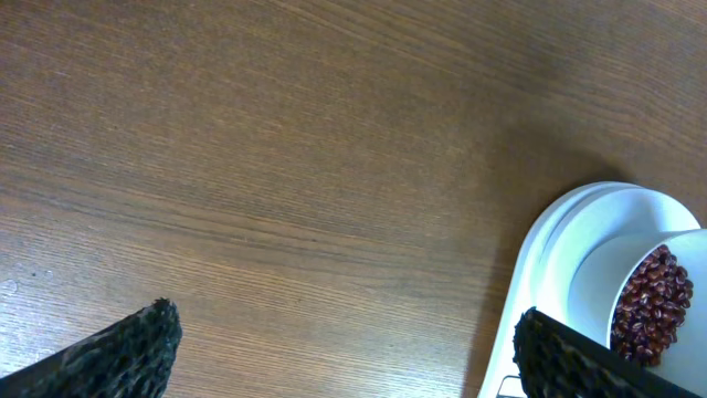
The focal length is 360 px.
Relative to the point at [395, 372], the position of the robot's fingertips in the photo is higher.
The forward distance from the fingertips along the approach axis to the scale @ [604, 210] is 6 in.
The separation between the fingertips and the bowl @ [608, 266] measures 8 in.
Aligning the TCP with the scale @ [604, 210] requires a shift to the right.
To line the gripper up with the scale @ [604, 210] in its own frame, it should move 7 in to the right and 2 in down.
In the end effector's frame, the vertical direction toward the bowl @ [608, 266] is down.
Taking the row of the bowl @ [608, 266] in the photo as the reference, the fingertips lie below it.
